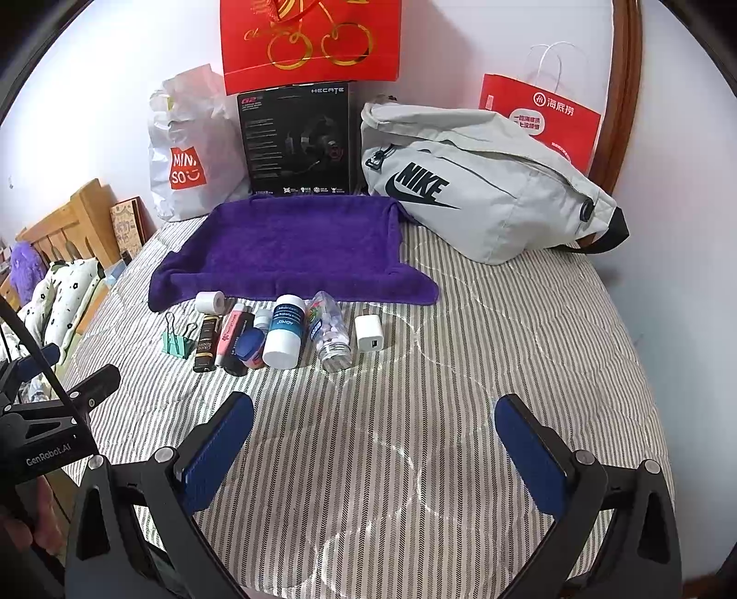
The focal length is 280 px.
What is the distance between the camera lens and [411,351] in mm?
296

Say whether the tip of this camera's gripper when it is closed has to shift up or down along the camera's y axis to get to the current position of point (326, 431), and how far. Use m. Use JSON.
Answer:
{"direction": "down", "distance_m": 0.068}

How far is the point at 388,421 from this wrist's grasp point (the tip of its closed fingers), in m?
0.13

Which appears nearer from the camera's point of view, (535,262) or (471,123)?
(471,123)

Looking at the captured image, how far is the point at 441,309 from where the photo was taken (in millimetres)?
332

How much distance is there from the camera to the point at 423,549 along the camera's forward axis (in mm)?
166

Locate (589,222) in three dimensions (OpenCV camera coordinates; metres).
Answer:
(0.315, -0.133, 0.312)

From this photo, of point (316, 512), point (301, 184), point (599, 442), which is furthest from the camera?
point (301, 184)

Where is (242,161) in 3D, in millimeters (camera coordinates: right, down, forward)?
(-265, -307, 467)

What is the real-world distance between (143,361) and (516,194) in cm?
51.5

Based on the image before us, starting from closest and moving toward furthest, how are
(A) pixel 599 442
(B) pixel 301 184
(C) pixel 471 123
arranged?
(A) pixel 599 442
(C) pixel 471 123
(B) pixel 301 184

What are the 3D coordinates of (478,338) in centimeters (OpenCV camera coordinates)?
(11.8, 2.8, 30.6)

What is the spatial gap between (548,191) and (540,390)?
0.773 feet

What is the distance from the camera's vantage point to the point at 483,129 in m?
0.33

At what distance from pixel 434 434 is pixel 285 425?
134 mm

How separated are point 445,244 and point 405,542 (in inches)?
15.47

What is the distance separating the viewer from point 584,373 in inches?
10.68

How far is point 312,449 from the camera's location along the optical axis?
0.22 m

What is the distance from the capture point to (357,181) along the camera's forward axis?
52.8 centimetres

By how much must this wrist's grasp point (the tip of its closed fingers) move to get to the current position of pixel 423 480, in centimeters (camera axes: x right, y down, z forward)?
(4.0, 10.4, 7.8)

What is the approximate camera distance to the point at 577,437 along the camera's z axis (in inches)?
8.69

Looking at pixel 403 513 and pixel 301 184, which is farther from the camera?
pixel 301 184

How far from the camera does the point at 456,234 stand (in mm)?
388

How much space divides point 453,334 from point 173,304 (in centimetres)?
37.9

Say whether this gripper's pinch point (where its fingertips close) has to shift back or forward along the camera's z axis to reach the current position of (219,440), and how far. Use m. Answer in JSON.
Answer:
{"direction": "back", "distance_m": 0.052}

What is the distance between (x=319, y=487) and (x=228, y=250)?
0.37m

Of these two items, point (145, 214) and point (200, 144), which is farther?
point (145, 214)
